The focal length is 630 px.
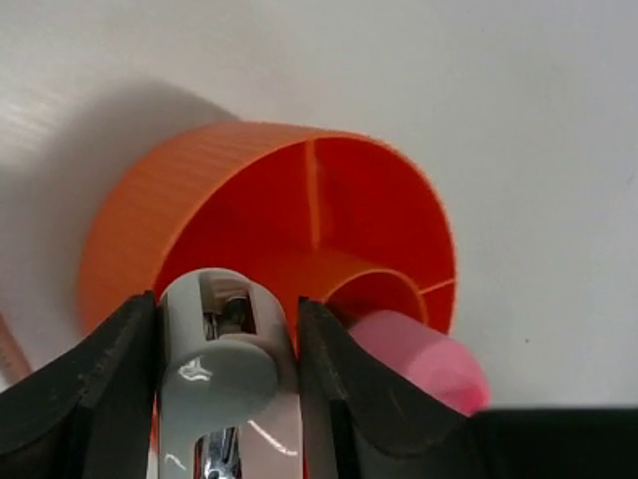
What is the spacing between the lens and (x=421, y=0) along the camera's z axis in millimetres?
358

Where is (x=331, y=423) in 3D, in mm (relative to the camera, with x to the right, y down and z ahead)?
(1, 24, 83)

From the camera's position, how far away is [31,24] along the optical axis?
237 millimetres

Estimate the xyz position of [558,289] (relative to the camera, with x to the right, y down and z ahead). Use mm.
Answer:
(185, 39, 510)

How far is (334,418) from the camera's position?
0.08 metres

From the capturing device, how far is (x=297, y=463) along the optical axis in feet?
0.50

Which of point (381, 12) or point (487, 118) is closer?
point (381, 12)

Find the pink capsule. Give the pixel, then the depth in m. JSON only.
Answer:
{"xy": [421, 358], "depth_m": 0.208}

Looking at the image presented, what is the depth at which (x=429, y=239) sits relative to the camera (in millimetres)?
285

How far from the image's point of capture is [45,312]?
0.27 meters

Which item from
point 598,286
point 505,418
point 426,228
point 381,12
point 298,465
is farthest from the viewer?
point 598,286

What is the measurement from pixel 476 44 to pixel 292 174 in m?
0.19

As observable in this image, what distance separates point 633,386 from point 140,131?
0.55 metres

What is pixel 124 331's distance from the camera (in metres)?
0.12

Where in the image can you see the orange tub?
[219,192]

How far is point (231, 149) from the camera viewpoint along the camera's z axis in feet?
0.73

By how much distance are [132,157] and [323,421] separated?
0.683ft

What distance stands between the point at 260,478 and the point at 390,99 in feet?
0.83

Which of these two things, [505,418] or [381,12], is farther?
[381,12]
